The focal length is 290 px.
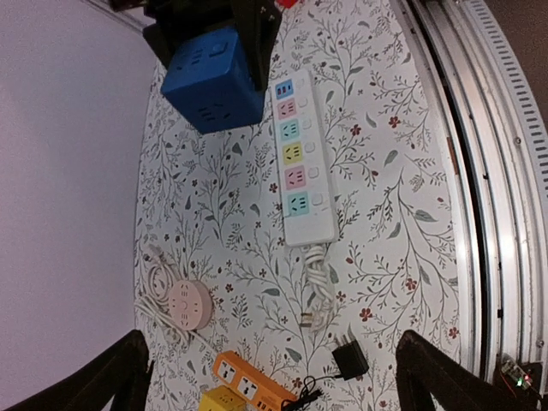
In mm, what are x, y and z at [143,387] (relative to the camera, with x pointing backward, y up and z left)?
(-84, -67, 46)

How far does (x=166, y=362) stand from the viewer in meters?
0.57

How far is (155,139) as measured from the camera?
0.73 meters

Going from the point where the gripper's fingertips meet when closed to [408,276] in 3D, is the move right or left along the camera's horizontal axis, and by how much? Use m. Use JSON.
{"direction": "right", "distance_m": 0.187}

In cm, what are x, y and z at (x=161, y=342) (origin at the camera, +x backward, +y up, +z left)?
(-59.0, -32.8, 25.4)

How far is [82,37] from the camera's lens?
60.1 centimetres

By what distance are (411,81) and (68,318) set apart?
31.97 inches

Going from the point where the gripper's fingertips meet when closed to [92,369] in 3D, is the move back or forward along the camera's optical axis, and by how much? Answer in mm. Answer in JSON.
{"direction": "back", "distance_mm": 30}

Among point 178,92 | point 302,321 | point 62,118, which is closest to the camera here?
point 178,92

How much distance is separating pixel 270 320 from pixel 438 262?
280 millimetres

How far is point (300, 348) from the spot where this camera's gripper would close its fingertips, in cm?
37.6

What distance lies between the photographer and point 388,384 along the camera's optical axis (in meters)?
0.34

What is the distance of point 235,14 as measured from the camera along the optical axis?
0.579ft

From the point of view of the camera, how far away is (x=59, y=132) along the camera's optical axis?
0.55 m

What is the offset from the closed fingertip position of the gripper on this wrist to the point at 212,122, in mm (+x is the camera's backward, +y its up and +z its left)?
(-126, 114, 46)

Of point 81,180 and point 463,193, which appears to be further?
point 81,180

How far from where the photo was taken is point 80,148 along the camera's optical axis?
59.6cm

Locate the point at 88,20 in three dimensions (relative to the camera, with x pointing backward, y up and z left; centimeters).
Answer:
(-61.3, 51.5, 52.2)

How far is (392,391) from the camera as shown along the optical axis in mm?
332

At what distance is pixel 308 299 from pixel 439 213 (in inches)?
9.08

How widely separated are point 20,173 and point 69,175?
0.12 metres

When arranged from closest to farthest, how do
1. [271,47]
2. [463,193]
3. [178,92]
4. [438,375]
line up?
1. [438,375]
2. [178,92]
3. [271,47]
4. [463,193]

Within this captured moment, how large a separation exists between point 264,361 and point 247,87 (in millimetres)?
435

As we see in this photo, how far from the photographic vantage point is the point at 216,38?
19.0 cm

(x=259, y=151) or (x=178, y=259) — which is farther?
(x=178, y=259)

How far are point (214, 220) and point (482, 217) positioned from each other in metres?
0.46

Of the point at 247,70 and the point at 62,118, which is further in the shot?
the point at 62,118
